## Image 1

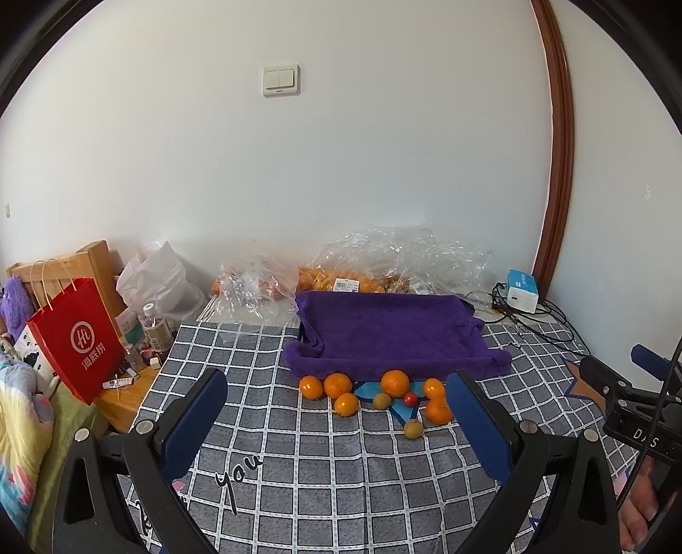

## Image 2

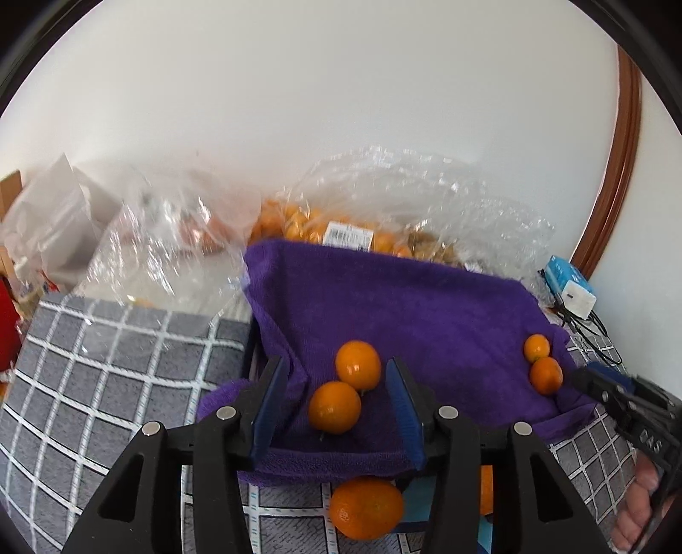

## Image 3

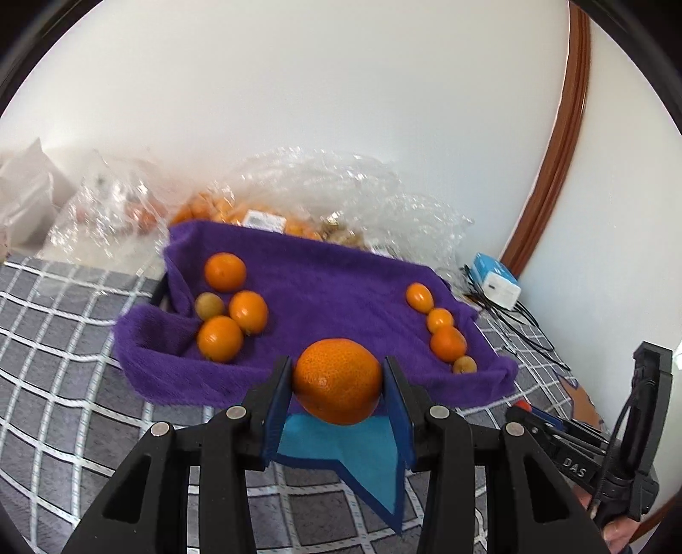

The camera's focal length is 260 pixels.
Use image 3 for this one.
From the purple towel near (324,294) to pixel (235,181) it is 8.6in.
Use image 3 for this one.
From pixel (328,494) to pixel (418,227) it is 16.4in.
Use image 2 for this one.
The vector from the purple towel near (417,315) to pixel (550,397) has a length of 6.9in.
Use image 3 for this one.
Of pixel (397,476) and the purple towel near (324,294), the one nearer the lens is pixel (397,476).
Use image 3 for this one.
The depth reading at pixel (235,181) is 13.2in.
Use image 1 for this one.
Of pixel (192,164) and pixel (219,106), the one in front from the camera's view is pixel (219,106).
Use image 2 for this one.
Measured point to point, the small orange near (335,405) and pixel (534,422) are 7.5in apart.
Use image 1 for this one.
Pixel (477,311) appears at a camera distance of 22.1in.
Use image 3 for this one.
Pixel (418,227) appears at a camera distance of 17.1in.
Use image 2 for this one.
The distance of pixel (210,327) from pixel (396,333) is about 6.3in.
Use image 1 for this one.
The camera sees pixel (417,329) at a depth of 19.6in.
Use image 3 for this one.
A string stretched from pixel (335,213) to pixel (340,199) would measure 1.0in.
